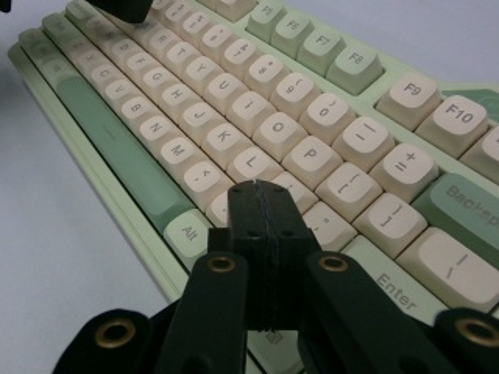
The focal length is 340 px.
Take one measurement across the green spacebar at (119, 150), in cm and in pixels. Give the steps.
True size ≈ 1.7 cm
Opposite edges: (107, 161), (134, 138)
Size in the image = √((134 − 107)² + (161 − 138)²) = 35 px
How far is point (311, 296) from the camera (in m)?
0.06
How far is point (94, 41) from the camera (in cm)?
21.0
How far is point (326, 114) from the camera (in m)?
0.14
